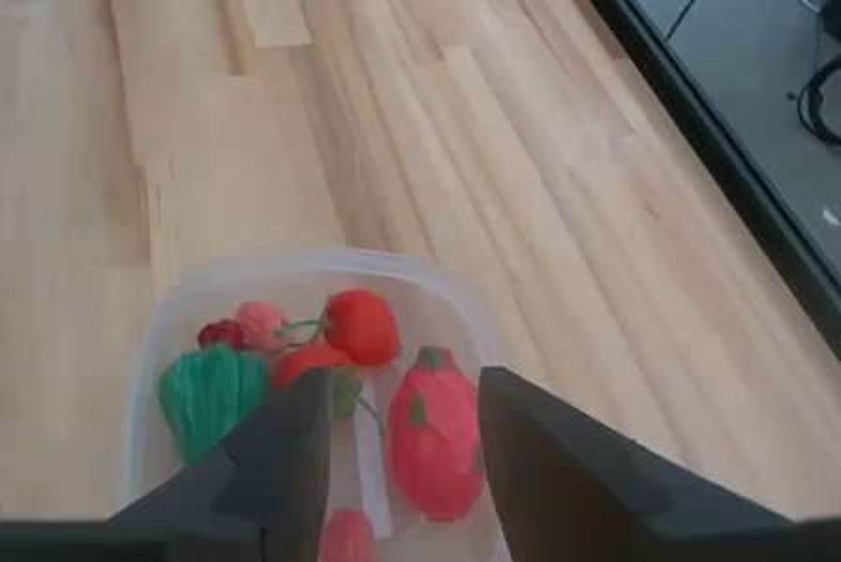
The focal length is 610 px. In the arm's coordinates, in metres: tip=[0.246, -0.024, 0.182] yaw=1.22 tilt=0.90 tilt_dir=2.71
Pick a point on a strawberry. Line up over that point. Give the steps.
Strawberry: at (350, 542)
Spot straight below the gripper: (342, 535)
Error right in the image ≈ 0.003 m
Error up in the image ≈ -0.003 m
Image right, in the arm's axes = (cos(yaw), sin(yaw)) = (cos(1.22), sin(1.22)) = (0.344, 0.939)
Image up, in the arm's axes = (-sin(yaw), cos(yaw)) = (-0.939, 0.344)
Move = error right × image right + error up × image up = 0.003 × (0.344, 0.939) + (-0.003) × (-0.939, 0.344) = (0.004, 0.002) m
New position = tip + move = (0.246, -0.024) + (0.004, 0.002) = (0.250, -0.022) m
Length of the move = √(0.004² + 0.002²) = 0.004 m
Lined up before the move (within 0.02 m)? 0.004 < 0.02, so yes
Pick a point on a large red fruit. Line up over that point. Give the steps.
Large red fruit: at (438, 472)
Spot straight below the gripper: (342, 535)
Error right in the image ≈ 0.039 m
Error up in the image ≈ 0.022 m
Image right, in the arm's axes = (cos(yaw), sin(yaw)) = (cos(1.22), sin(1.22)) = (0.344, 0.939)
Image up, in the arm's axes = (-sin(yaw), cos(yaw)) = (-0.939, 0.344)
Move = error right × image right + error up × image up = 0.039 × (0.344, 0.939) + 0.022 × (-0.939, 0.344) = (-0.007, 0.044) m
New position = tip + move = (0.246, -0.024) + (-0.007, 0.044) = (0.239, 0.020) m
Length of the move = √((-0.007)² + 0.044²) = 0.045 m
Lined up before the move (within 0.02 m)? 0.045 ≥ 0.02, so no
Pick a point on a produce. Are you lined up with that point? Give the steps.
Produce: at (213, 384)
Spot straight below the gripper: (342, 535)
Error right in the image ≈ -0.059 m
Error up in the image ≈ 0.057 m
Image right, in the arm's axes = (cos(yaw), sin(yaw)) = (cos(1.22), sin(1.22)) = (0.344, 0.939)
Image up, in the arm's axes = (-sin(yaw), cos(yaw)) = (-0.939, 0.344)
Move = error right × image right + error up × image up = -0.059 × (0.344, 0.939) + 0.057 × (-0.939, 0.344) = (-0.074, -0.036) m
New position = tip + move = (0.246, -0.024) + (-0.074, -0.036) = (0.172, -0.060) m
Length of the move = √((-0.074)² + (-0.036)²) = 0.082 m
Lined up (within 0.02 m)? 0.082 ≥ 0.02, so no
